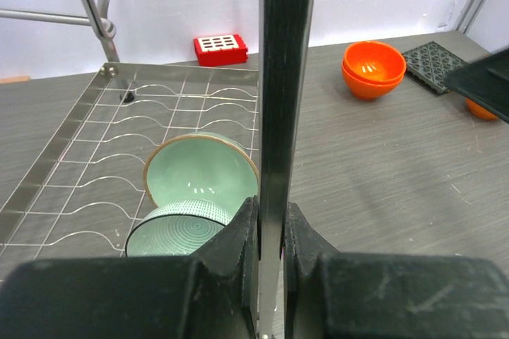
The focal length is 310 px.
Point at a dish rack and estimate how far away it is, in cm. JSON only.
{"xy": [76, 205], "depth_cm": 39.6}
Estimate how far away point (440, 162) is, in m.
0.491
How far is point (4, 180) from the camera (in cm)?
41.3
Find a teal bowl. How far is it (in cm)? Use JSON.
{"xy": [199, 167], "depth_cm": 30.4}
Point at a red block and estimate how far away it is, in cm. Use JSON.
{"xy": [222, 49], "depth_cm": 60.5}
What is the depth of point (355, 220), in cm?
41.0
